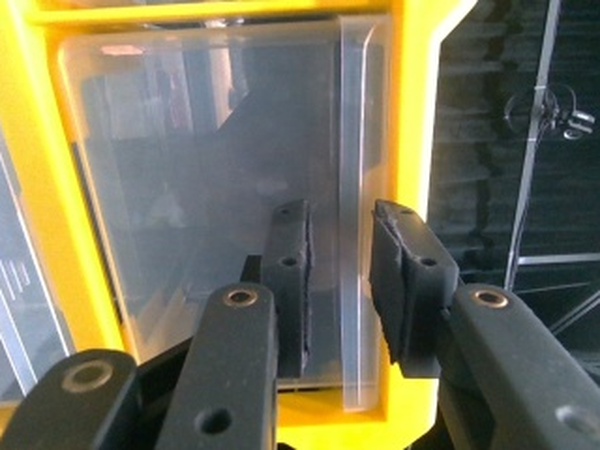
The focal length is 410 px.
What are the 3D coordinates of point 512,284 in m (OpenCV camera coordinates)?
(1.113, 0.309, 2.098)

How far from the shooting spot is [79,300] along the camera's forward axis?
0.350 feet

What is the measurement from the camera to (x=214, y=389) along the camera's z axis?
53 mm

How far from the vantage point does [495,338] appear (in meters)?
0.060

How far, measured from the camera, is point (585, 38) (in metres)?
1.758

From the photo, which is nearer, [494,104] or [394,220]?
[394,220]

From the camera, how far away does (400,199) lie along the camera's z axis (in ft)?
0.305

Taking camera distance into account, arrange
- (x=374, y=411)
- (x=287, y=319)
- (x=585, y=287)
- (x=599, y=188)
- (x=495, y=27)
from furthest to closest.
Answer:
(x=599, y=188), (x=495, y=27), (x=585, y=287), (x=374, y=411), (x=287, y=319)

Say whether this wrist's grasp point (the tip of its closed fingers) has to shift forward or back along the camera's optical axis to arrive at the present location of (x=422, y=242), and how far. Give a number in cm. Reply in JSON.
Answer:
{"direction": "back", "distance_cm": 3.0}

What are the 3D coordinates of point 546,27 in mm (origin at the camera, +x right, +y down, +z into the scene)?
(1081, -867, 1747)

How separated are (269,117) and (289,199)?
0.022 metres

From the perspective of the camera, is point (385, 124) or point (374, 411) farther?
point (374, 411)

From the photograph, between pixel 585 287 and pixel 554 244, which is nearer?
pixel 585 287

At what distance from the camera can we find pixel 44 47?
88mm

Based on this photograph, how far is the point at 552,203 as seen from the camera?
6.704 ft

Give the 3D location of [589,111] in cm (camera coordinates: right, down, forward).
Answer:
(133.7, -52.4, 183.6)

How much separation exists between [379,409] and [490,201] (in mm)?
2145

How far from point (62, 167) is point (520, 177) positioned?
2229 millimetres

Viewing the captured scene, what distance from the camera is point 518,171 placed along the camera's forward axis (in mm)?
1984

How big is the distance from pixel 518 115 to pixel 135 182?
6.973 ft

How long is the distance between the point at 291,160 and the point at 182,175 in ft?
0.087

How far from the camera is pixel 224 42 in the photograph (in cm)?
8.6

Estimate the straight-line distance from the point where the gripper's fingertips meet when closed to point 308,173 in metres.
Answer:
0.024

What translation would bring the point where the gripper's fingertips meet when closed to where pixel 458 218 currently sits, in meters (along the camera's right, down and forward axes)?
(0.805, -0.040, 1.966)

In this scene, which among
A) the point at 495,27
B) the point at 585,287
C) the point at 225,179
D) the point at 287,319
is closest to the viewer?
the point at 287,319

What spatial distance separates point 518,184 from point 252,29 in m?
2.221

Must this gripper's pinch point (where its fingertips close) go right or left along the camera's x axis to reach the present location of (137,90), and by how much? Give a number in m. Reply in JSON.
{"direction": "left", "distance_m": 0.047}
